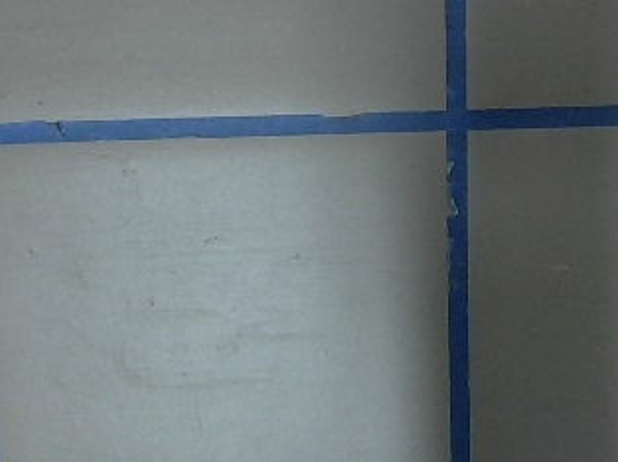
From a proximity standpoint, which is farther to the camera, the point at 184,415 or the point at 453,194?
the point at 184,415

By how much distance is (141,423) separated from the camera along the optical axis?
481 mm

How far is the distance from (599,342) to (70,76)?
291mm

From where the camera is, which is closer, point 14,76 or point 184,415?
point 14,76

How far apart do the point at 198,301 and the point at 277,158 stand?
83mm

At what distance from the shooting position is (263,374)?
47.0 centimetres

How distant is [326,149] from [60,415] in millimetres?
195

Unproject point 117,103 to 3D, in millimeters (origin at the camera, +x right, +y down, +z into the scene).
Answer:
(-92, -61, 447)

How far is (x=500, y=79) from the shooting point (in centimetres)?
43.0

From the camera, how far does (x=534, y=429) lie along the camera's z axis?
0.465 metres

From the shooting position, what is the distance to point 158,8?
436 millimetres

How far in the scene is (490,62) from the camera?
1.404 ft

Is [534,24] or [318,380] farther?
[318,380]

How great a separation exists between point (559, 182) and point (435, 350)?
0.105 metres

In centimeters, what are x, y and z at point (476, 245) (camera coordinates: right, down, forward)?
(8.3, 0.7, 44.7)

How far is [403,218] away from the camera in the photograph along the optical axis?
447 mm

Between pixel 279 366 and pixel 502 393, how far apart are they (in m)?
0.114

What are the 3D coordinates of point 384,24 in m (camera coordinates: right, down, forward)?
(0.035, -0.098, 0.429)

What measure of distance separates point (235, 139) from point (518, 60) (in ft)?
0.463

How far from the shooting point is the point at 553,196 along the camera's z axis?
43.9cm

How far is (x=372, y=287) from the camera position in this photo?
45.6 cm
